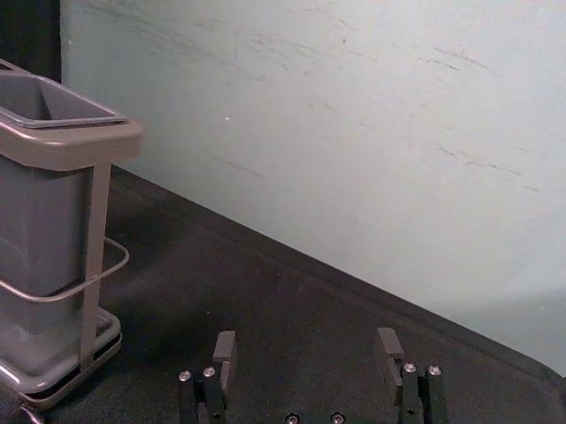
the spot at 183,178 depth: 0.80 m
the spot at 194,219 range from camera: 0.43 m
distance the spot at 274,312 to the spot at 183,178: 0.55 m
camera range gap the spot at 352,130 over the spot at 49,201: 0.50 m
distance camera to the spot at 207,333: 0.29 m
